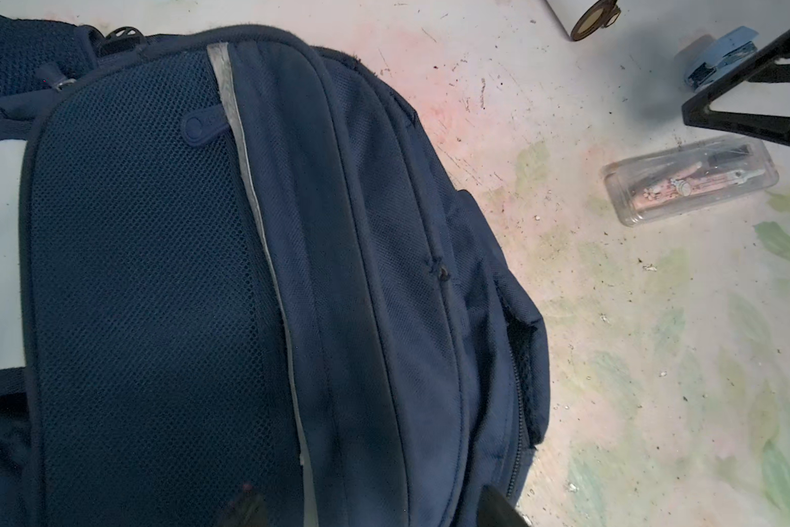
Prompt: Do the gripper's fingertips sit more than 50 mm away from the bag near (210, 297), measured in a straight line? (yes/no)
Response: Yes.

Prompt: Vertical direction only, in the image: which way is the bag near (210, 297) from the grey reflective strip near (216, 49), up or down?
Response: down

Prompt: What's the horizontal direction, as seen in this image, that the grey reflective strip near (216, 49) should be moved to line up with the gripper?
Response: right

